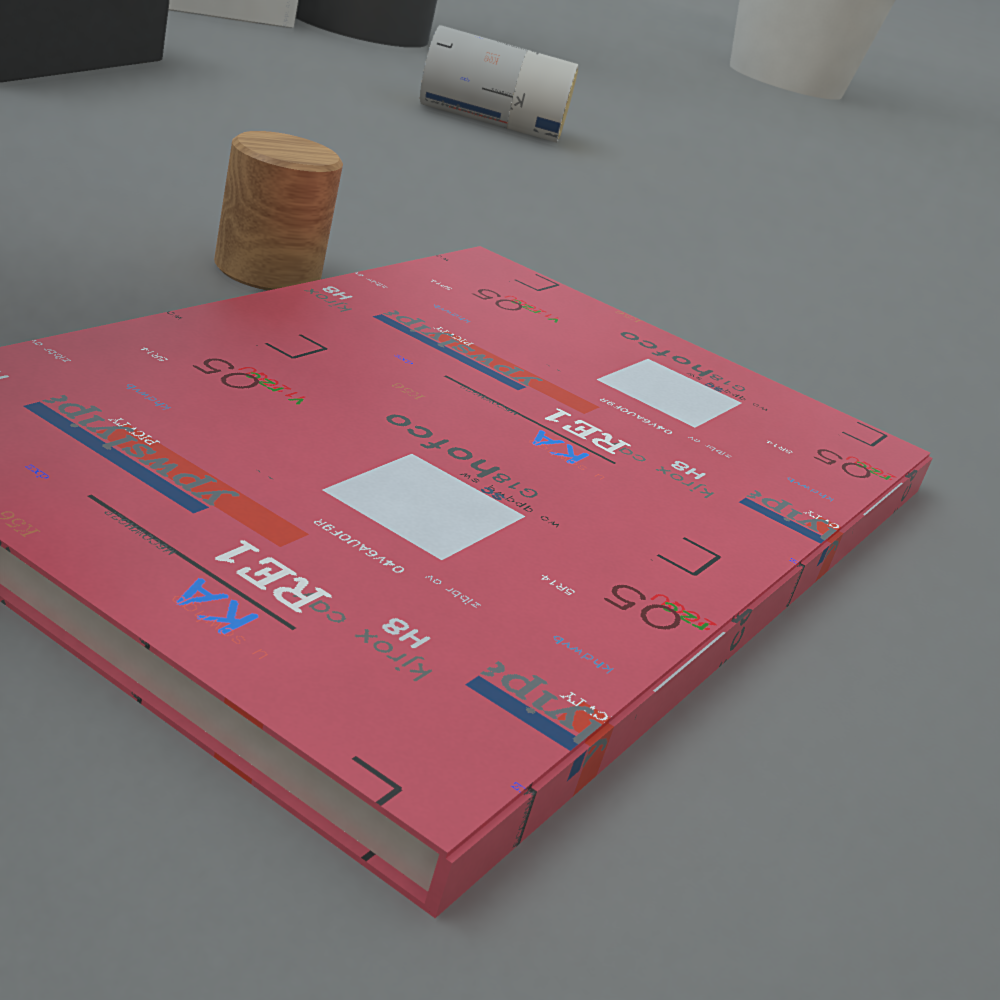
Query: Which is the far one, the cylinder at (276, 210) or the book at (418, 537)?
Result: It's the cylinder.
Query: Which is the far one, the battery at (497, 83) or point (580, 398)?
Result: It's the battery at (497, 83).
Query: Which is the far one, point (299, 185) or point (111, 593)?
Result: It's point (299, 185).
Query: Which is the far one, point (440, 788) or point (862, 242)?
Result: It's point (862, 242).
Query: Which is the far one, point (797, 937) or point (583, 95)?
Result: It's point (583, 95).
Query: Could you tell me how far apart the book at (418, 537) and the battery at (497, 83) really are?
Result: ~36.6 centimetres
